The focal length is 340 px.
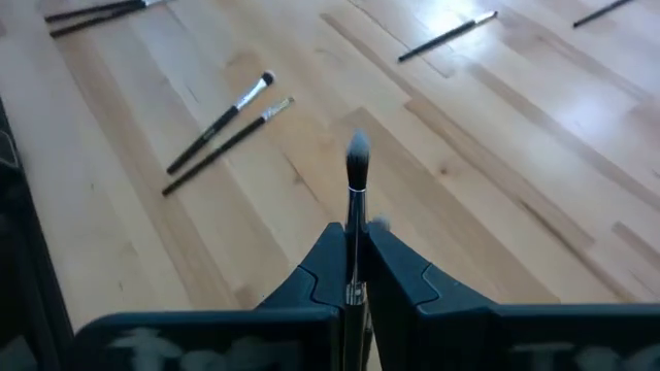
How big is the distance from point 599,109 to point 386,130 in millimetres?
201

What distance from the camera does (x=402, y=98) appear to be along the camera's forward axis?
0.32 metres

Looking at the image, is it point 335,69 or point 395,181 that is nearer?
point 395,181

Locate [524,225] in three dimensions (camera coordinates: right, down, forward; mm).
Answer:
(149, 32, 254)

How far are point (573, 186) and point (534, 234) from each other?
0.197 feet

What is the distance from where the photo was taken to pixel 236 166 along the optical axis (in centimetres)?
28.1

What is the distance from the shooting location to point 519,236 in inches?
9.82

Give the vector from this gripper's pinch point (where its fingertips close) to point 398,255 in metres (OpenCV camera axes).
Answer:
(0.006, -0.001, -0.028)

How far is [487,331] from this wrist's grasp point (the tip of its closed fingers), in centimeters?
7.0

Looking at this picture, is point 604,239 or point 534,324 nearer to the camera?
point 534,324

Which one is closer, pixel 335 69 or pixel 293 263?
pixel 293 263

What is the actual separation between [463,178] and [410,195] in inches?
1.85

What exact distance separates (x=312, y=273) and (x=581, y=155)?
0.31 meters

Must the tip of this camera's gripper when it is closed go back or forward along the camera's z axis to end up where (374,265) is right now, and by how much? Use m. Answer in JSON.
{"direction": "back", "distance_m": 0.025}

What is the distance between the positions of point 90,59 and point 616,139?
50.9 cm

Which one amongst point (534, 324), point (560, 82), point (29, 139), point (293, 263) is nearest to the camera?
point (534, 324)

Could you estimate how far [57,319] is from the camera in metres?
0.22

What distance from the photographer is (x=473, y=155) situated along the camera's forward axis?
28.5 centimetres

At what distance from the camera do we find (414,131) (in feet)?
0.98

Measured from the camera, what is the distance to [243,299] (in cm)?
22.9

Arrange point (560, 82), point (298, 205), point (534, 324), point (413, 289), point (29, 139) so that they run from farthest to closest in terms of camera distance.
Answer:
point (560, 82) > point (29, 139) > point (298, 205) > point (413, 289) > point (534, 324)

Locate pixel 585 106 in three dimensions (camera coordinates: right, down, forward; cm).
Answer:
(23.9, -7.1, 31.0)

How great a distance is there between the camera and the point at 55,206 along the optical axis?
0.26m

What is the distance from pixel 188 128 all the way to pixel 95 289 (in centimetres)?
14.6

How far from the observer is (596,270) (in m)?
0.24

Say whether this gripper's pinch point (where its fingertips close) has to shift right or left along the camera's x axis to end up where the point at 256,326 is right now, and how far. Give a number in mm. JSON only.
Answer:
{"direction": "left", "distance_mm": 18}

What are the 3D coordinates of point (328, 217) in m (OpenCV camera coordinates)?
(0.000, 0.026, 0.258)
